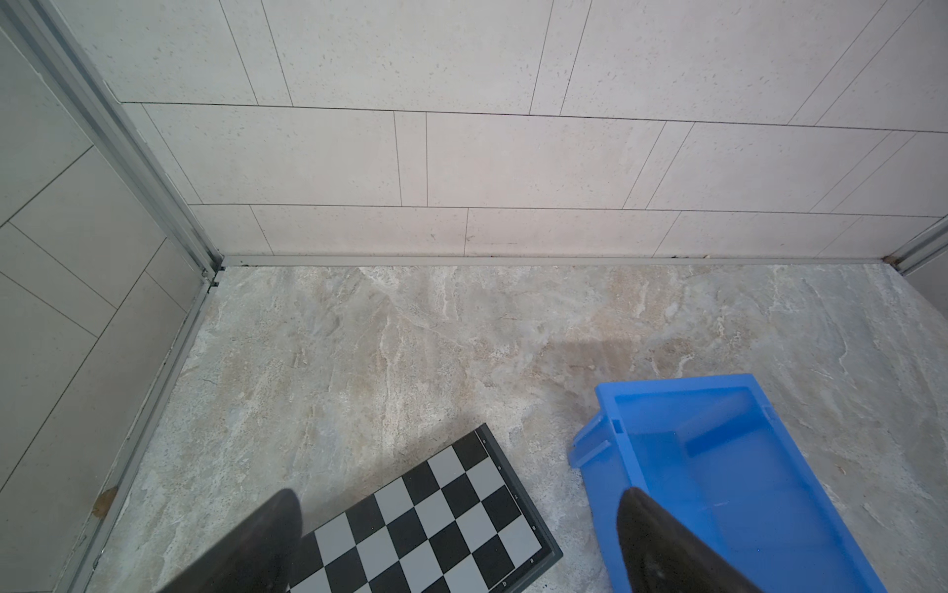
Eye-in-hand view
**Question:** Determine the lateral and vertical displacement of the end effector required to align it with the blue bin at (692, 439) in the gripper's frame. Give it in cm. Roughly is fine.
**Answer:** 25 to the right and 20 down

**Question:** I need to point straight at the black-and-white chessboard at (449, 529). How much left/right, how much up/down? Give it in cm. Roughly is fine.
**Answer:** 1 to the left and 20 down

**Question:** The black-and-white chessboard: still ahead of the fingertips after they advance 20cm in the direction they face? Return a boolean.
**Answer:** False

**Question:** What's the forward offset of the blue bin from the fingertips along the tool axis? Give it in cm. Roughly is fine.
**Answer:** 20

